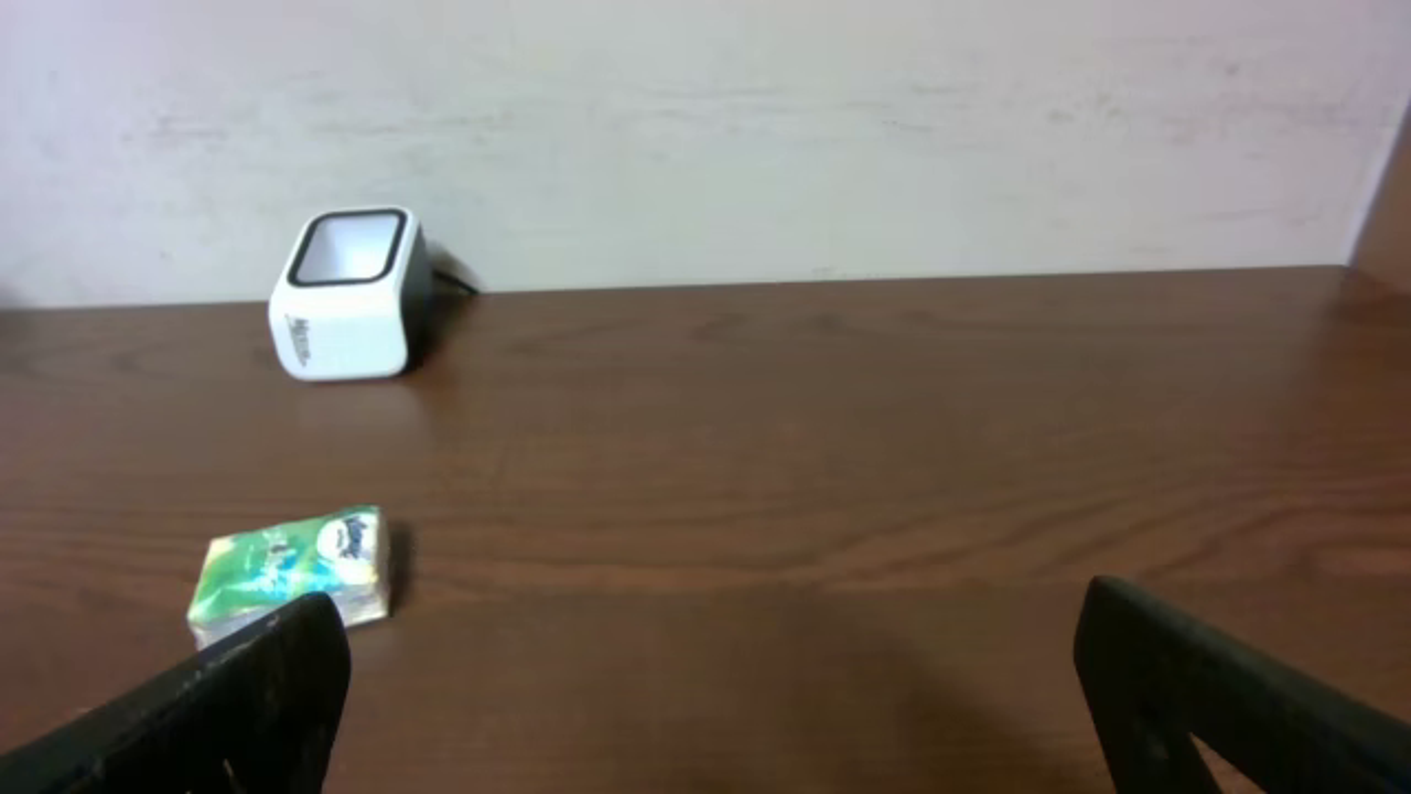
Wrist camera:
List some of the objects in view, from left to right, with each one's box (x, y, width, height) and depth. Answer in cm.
1. green tissue pack: [187, 505, 203, 143]; 28.8 cm
2. white electronic device: [269, 207, 163, 175]; 46.5 cm

